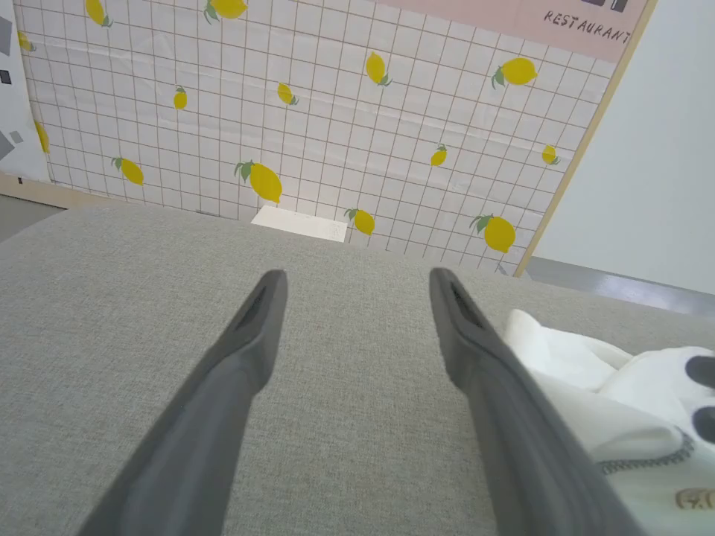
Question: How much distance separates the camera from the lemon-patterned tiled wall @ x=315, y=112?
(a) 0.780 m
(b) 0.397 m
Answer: (a) 0.780 m

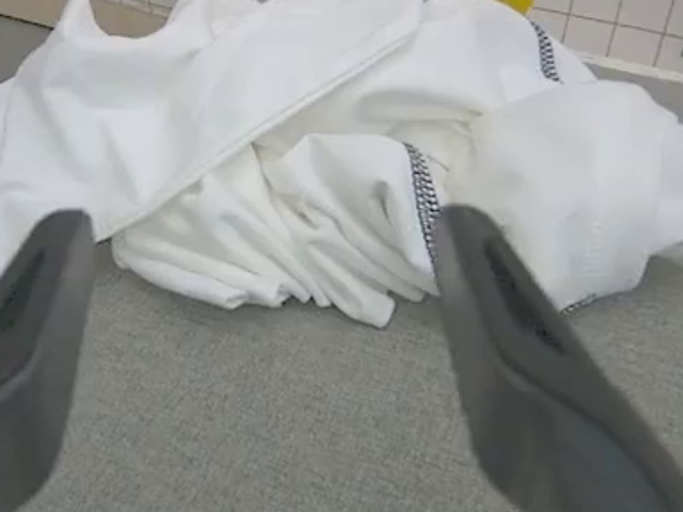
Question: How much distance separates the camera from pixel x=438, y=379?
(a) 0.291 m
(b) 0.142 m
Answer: (a) 0.291 m

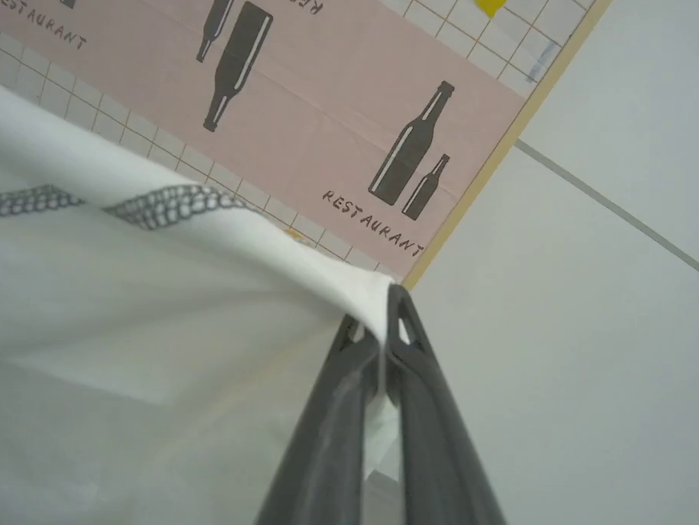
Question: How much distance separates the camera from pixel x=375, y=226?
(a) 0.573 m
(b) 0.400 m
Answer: (a) 0.573 m

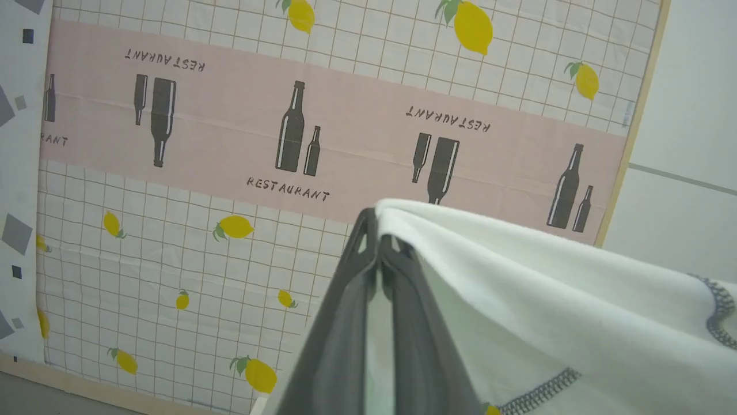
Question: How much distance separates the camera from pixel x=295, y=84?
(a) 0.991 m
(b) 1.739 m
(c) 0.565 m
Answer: (c) 0.565 m

